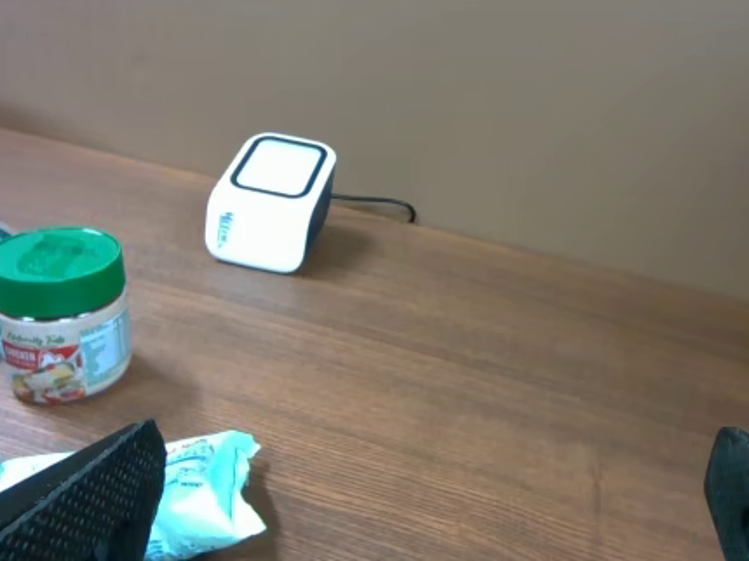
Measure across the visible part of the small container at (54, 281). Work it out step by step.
True span: about 9.8 cm
Opposite edges: (48, 229), (69, 399)
Span in pixels = sqrt((69 - 48)^2 + (399 - 229)^2) = 171 px
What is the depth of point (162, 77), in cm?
63.4
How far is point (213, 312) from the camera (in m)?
0.429
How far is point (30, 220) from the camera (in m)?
0.505
